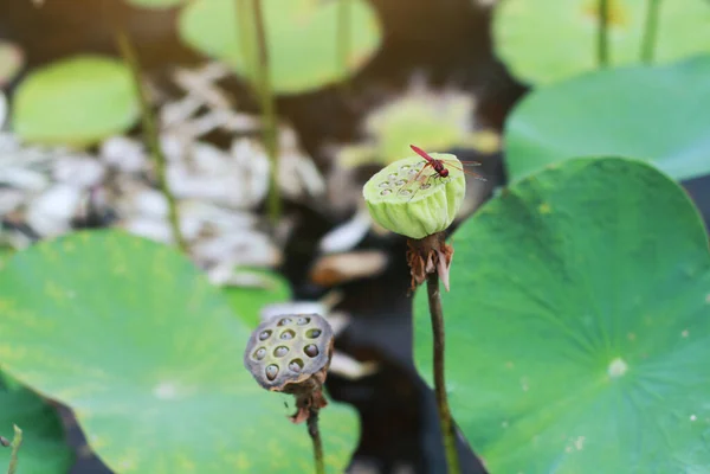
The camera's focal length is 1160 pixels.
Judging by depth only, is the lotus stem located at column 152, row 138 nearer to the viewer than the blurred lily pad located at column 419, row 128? yep
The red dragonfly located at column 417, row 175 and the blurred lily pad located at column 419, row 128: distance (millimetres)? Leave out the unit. 763
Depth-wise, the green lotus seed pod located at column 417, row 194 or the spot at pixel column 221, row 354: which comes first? green lotus seed pod located at column 417, row 194
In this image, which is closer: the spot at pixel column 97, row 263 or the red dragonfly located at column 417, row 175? red dragonfly located at column 417, row 175
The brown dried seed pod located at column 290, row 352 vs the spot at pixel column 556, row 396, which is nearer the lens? brown dried seed pod located at column 290, row 352
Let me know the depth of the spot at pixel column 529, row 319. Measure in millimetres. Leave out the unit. 945
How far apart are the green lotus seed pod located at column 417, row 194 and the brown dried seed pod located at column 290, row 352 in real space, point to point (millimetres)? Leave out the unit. 141
